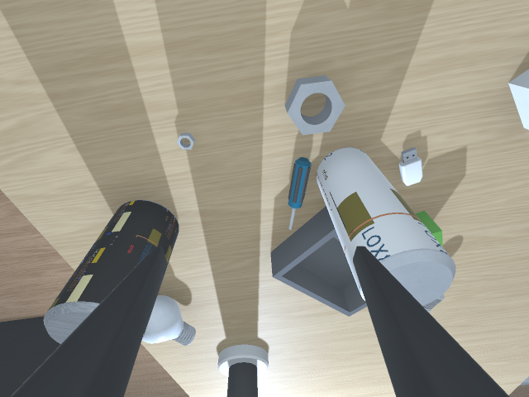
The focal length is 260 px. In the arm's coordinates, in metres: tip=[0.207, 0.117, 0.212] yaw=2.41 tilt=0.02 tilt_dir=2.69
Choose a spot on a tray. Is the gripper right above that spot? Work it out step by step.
Tray: at (320, 267)
Spot straight below the gripper: (256, 127)
Offset right in the picture: about 0.081 m
Offset up in the picture: about -0.184 m
Picture right, in the arm's axes = (cos(yaw), sin(yaw)) = (cos(2.41), sin(2.41)) = (-0.744, 0.668)
Picture up, in the arm's axes = (-sin(yaw), cos(yaw)) = (-0.668, -0.744)
Move = offset right * picture right + offset up * picture up = 0.081 * (-0.744, 0.668) + (-0.184) * (-0.668, -0.744) = (0.063, 0.191) m
Goal = tip + move = (0.207, 0.117) + (0.063, 0.191) = (0.270, 0.308) m
Distance to move = sqrt(0.063^2 + 0.191^2) = 0.201 m
Lined up (within 0.02 m)? 0.201 >= 0.02, so no
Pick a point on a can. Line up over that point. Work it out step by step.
Can: at (382, 225)
Spot straight below the gripper: (256, 127)
Offset right in the picture: about 0.073 m
Offset up in the picture: about -0.019 m
Picture right, in the arm's axes = (cos(yaw), sin(yaw)) = (cos(2.41), sin(2.41)) = (-0.744, 0.668)
Picture up, in the arm's axes = (-sin(yaw), cos(yaw)) = (-0.668, -0.744)
Move = offset right * picture right + offset up * picture up = 0.073 * (-0.744, 0.668) + (-0.019) * (-0.668, -0.744) = (-0.042, 0.063) m
Goal = tip + move = (0.207, 0.117) + (-0.042, 0.063) = (0.165, 0.180) m
Distance to move = sqrt((-0.042)^2 + 0.063^2) = 0.076 m
Lined up before moving (within 0.02 m)? 0.076 >= 0.02, so no
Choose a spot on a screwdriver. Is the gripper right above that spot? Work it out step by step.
Screwdriver: at (298, 185)
Spot straight below the gripper: (256, 127)
Offset right in the picture: about 0.040 m
Offset up in the picture: about -0.050 m
Picture right, in the arm's axes = (cos(yaw), sin(yaw)) = (cos(2.41), sin(2.41)) = (-0.744, 0.668)
Picture up, in the arm's axes = (-sin(yaw), cos(yaw)) = (-0.668, -0.744)
Move = offset right * picture right + offset up * picture up = 0.040 * (-0.744, 0.668) + (-0.050) * (-0.668, -0.744) = (0.004, 0.064) m
Goal = tip + move = (0.207, 0.117) + (0.004, 0.064) = (0.211, 0.181) m
Distance to move = sqrt(0.004^2 + 0.064^2) = 0.064 m
Lined up (within 0.02 m)? 0.064 >= 0.02, so no
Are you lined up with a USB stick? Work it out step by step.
USB stick: at (411, 167)
Spot straight below the gripper: (256, 127)
Offset right in the picture: about 0.146 m
Offset up in the picture: about -0.035 m
Picture right, in the arm's axes = (cos(yaw), sin(yaw)) = (cos(2.41), sin(2.41)) = (-0.744, 0.668)
Picture up, in the arm's axes = (-sin(yaw), cos(yaw)) = (-0.668, -0.744)
Move = offset right * picture right + offset up * picture up = 0.146 * (-0.744, 0.668) + (-0.035) * (-0.668, -0.744) = (-0.085, 0.124) m
Goal = tip + move = (0.207, 0.117) + (-0.085, 0.124) = (0.122, 0.241) m
Distance to move = sqrt((-0.085)^2 + 0.124^2) = 0.150 m
Lined up (within 0.02 m)? 0.150 >= 0.02, so no
